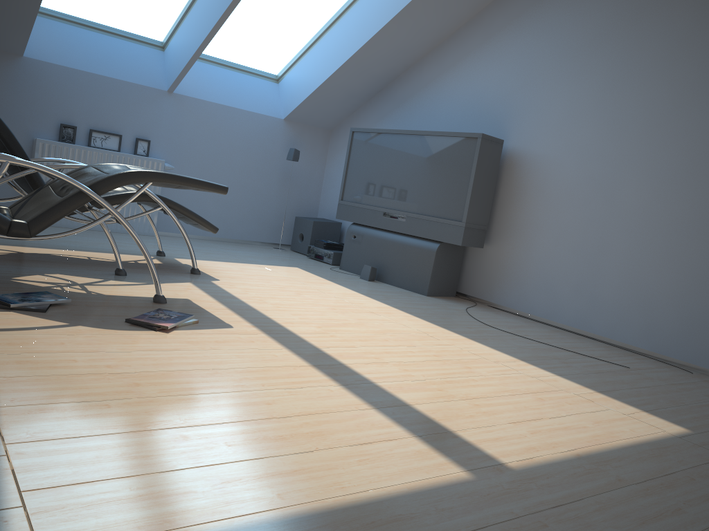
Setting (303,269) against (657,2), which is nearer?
(657,2)

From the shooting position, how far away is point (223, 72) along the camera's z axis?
6873 millimetres

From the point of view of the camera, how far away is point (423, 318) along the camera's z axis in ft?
14.0

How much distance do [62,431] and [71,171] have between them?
7.86ft

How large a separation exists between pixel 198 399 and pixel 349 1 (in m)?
5.22

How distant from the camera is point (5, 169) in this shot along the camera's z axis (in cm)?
284

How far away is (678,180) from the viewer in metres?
4.19

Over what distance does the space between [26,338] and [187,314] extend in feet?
2.77

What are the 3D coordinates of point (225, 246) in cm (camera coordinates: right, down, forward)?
(-138, -20, 658)

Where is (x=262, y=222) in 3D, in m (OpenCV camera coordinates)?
(-1.09, -0.50, 7.26)

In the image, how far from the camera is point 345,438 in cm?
194

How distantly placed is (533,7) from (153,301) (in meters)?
4.03

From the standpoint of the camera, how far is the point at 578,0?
491 cm

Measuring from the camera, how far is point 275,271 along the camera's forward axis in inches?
211

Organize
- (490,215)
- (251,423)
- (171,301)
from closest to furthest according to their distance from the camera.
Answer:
1. (251,423)
2. (171,301)
3. (490,215)

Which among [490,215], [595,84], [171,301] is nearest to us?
[171,301]

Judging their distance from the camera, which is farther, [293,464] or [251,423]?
[251,423]

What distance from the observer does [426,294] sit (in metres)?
5.38

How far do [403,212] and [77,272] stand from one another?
9.57 ft

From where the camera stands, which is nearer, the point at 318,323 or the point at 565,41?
the point at 318,323

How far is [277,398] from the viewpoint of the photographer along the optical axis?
220 cm

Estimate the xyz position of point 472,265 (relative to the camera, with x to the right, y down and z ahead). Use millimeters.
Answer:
(1079, -3, 5612)

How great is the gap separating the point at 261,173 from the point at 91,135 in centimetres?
190
